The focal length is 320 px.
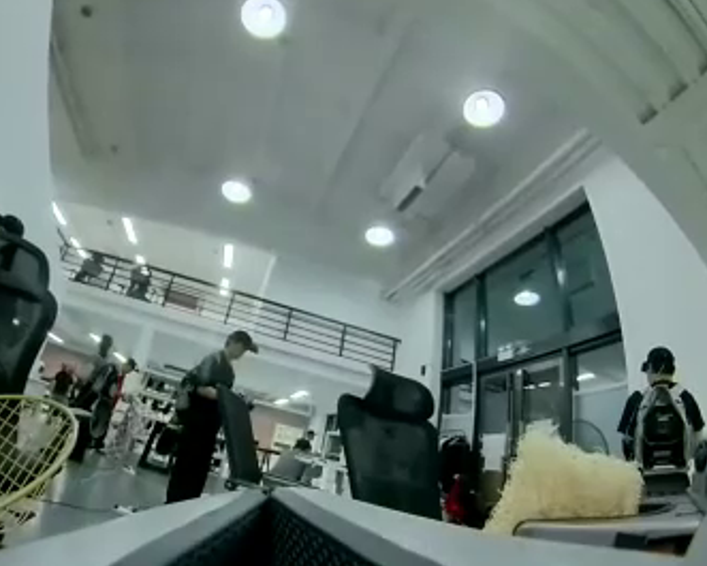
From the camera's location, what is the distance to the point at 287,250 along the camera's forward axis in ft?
21.519

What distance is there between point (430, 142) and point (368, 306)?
3.374m

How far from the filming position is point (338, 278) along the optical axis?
680.6 cm

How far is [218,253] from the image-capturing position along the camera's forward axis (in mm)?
6242

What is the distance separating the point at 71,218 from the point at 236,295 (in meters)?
4.158

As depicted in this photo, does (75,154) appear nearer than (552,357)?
No

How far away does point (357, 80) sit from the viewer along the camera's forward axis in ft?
14.790

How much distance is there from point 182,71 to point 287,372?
5400 millimetres

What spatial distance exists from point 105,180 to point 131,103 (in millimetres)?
1830

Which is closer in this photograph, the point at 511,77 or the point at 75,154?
the point at 511,77

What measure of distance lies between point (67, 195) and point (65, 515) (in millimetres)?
6707

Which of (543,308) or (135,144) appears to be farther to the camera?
(135,144)

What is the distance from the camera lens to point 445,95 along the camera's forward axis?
4.491 meters

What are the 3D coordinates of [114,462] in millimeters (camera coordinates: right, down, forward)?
(-2765, 2134, 2768)

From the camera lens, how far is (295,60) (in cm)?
426.3

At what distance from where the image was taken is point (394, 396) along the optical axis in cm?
113.6

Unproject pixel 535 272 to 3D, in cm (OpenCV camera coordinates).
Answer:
(265.5, -20.0, 470.8)

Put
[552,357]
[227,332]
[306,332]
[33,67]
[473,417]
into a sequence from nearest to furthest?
[33,67] → [552,357] → [473,417] → [227,332] → [306,332]

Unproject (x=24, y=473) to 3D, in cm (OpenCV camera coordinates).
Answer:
(-74.3, 43.5, 41.6)

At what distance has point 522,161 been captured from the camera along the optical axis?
15.798 feet

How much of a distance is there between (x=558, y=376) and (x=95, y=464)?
213.55 inches

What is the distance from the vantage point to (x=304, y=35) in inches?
156.10

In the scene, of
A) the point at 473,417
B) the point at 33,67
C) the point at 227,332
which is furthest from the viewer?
the point at 227,332
